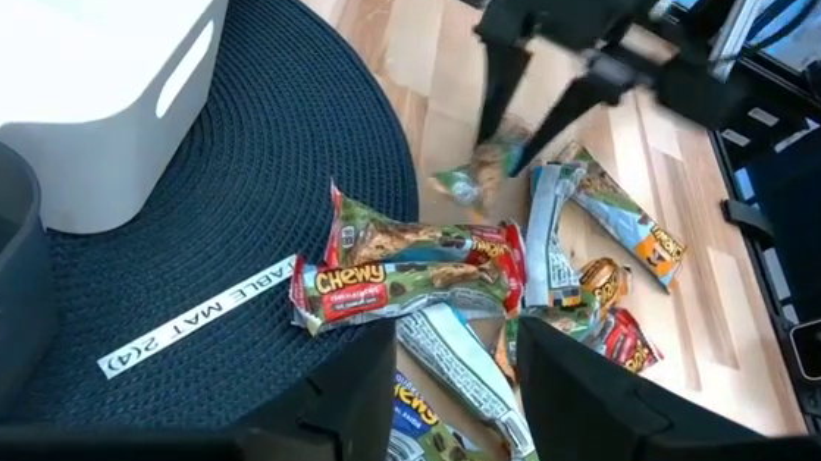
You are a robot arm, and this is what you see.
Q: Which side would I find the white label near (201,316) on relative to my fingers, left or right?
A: My answer: left.
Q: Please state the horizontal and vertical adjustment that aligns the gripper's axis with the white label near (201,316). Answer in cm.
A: It's 10.6cm to the left and 4.1cm down.
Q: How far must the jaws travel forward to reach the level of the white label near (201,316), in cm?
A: About 9.4cm, forward only.
